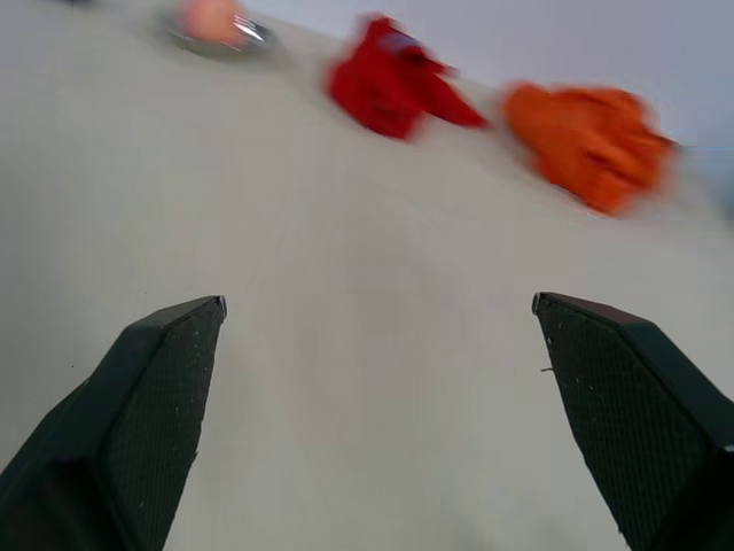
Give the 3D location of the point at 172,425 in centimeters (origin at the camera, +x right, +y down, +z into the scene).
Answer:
(-3.2, 2.6, 7.6)

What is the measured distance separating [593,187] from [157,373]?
1.757 ft

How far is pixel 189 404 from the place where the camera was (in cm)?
8.5

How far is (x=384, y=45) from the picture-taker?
1.696 ft

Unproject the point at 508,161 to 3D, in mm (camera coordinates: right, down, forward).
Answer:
(175, -131, 525)

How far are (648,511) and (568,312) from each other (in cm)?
3.7

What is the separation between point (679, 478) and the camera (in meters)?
0.061

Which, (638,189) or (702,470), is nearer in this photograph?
(702,470)

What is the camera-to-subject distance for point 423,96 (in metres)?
0.514

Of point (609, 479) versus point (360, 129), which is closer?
point (609, 479)

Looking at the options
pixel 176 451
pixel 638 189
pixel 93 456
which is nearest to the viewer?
pixel 93 456

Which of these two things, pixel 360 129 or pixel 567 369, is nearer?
pixel 567 369

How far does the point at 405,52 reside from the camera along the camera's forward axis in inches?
20.05

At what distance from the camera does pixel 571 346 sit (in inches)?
3.49

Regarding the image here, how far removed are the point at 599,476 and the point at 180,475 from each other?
0.242 ft

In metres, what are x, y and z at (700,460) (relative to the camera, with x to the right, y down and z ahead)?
(0.044, 0.024, 0.058)

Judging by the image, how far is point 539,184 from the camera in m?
0.496

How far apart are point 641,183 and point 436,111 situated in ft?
0.816

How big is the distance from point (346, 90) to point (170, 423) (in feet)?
1.635

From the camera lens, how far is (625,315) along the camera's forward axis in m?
0.080

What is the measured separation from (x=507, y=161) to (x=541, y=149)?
6.7 centimetres

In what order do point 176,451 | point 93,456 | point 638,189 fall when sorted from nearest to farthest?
point 93,456 → point 176,451 → point 638,189

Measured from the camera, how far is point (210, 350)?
0.324 feet
